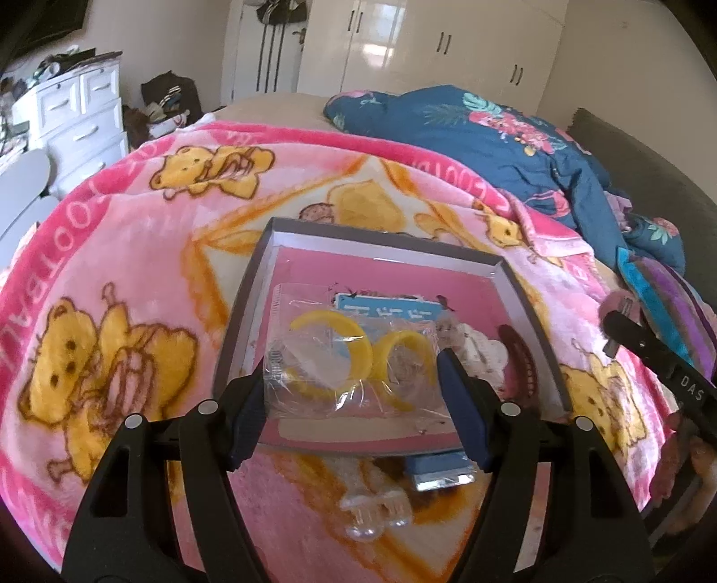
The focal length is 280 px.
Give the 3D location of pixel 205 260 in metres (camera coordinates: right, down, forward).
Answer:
(-0.166, -0.027, 0.268)

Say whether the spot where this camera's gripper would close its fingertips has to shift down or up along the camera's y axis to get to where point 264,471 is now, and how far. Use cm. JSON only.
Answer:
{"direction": "down", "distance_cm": 9.3}

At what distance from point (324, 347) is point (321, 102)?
136.5 centimetres

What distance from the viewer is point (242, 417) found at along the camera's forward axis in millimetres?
72

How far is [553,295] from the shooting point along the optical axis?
36.3 centimetres

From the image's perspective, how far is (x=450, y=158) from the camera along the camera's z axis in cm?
49.8

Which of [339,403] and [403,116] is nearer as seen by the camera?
[339,403]

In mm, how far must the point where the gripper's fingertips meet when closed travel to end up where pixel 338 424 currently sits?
89

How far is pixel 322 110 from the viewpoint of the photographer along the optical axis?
96.7 cm

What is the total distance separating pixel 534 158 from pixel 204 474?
28.21 inches

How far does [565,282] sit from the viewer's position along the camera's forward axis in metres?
0.385

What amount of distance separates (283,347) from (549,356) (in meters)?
0.278

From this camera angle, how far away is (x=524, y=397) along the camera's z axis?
0.214 metres

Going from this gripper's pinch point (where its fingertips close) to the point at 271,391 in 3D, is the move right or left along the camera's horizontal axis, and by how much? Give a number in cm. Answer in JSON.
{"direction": "left", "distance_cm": 3.1}

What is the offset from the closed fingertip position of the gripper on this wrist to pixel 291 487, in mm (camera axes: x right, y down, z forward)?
(-45, 103, 17)

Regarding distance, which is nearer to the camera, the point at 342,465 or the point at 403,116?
the point at 342,465

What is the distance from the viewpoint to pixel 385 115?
1.988 ft

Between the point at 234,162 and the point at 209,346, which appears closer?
the point at 209,346

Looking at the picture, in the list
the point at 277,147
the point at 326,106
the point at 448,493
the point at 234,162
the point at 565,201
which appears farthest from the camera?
the point at 326,106

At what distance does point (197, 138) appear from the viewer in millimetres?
426

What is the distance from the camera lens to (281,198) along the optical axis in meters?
0.385

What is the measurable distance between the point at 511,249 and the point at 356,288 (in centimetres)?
31.2

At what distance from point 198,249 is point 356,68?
2518 millimetres

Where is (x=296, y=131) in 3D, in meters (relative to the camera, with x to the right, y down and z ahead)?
(-0.139, -0.346, 0.542)

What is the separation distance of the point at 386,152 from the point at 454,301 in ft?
1.192

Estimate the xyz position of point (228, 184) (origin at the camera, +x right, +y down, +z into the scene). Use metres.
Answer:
(-0.201, -0.158, 0.375)

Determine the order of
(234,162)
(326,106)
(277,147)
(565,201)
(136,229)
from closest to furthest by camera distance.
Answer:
1. (136,229)
2. (234,162)
3. (277,147)
4. (565,201)
5. (326,106)
